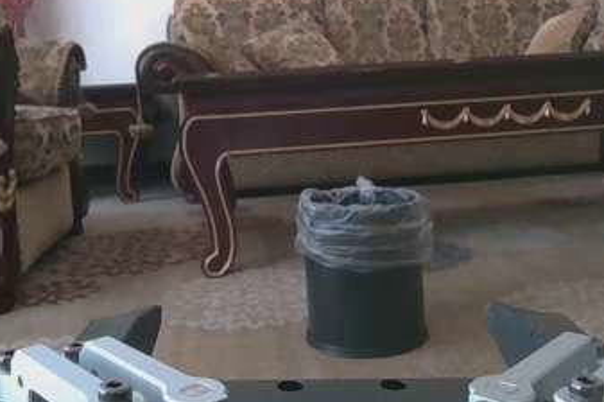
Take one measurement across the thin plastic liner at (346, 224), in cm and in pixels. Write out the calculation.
Actual size ~ 23.5 cm
Edge pixels: (296, 224), (431, 224)
Apparent size = 431 - 296 = 135 px
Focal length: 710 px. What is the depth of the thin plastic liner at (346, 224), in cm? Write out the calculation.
Distance = focal length * actual size / apparent size = 710 * 23.5 / 135 = 123.6 cm
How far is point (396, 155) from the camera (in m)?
2.795
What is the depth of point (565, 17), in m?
3.267
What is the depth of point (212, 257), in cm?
177.8
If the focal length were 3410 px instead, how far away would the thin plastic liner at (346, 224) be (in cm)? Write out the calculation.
Distance = focal length * actual size / apparent size = 3410 * 23.5 / 135 = 593.6 cm
